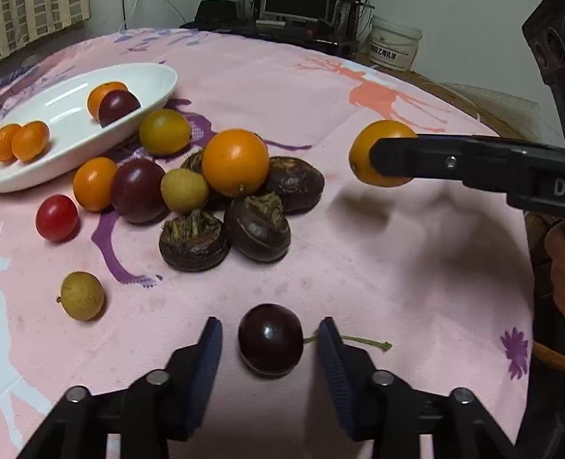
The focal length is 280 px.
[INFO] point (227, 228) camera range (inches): 5.3
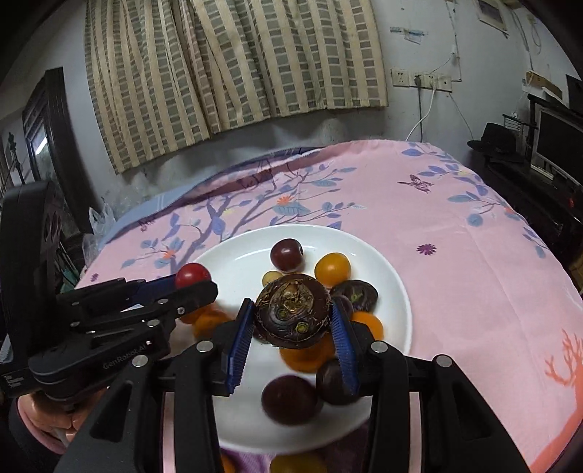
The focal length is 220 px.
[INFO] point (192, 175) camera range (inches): 41.2
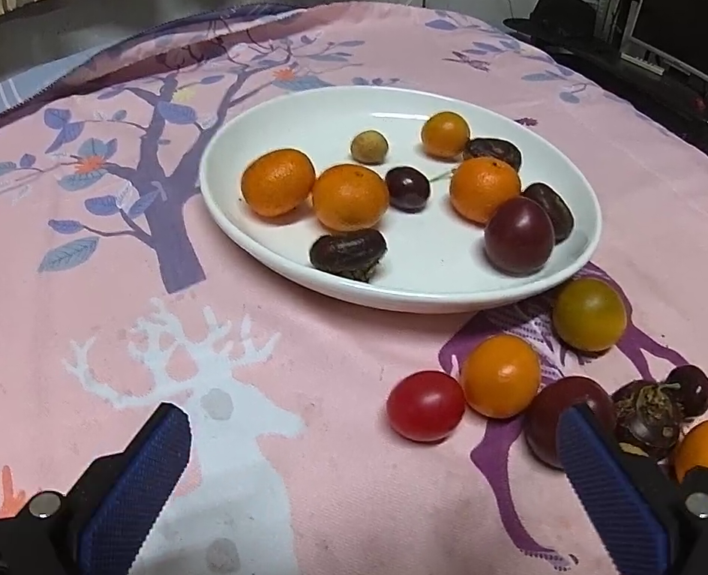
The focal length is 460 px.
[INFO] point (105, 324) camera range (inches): 8.3
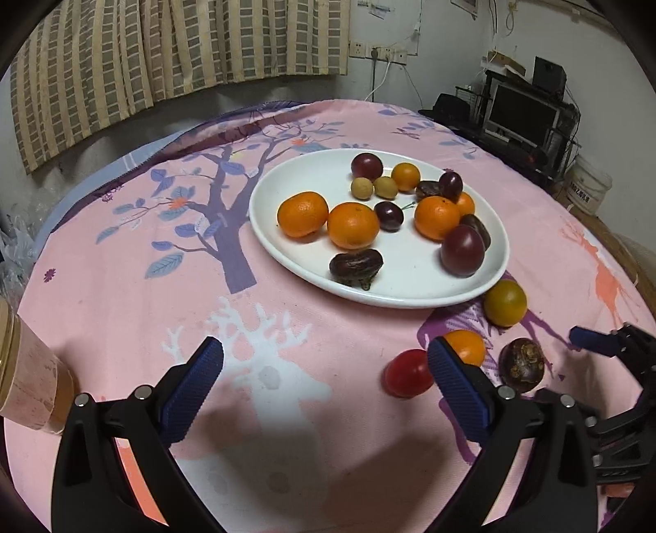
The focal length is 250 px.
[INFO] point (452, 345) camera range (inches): 5.2
